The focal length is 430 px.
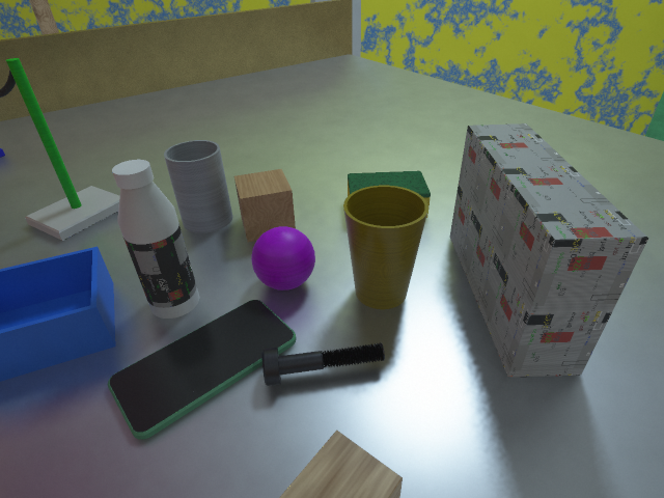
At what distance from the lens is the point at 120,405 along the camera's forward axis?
34.4 cm

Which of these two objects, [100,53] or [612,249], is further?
[100,53]

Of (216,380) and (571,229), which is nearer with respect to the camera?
(571,229)

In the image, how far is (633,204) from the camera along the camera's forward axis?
0.58 meters

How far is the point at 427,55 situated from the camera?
94.27 inches

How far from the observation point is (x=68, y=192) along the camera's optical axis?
1.880 ft

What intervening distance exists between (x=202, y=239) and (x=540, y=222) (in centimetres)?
39.5

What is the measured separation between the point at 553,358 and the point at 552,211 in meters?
0.12

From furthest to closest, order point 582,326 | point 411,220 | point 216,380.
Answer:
point 411,220 → point 216,380 → point 582,326

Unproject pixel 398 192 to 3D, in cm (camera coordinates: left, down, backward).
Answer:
(-6.5, -5.5, -42.2)

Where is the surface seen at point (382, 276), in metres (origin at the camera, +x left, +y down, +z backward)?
(-0.047, 0.026, -0.403)

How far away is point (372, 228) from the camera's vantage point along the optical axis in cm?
36.7

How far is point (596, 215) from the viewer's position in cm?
30.3

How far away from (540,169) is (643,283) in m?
0.21

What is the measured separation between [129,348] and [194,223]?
0.633 feet

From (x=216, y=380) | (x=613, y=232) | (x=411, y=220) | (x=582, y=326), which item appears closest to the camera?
(x=613, y=232)

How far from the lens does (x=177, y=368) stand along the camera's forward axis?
1.220 ft

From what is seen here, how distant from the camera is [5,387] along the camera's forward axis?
371mm

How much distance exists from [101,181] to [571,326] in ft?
2.22

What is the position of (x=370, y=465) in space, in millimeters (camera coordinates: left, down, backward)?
(-24, 134, -267)

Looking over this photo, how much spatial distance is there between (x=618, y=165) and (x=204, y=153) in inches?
24.78

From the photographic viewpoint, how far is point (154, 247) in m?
0.38
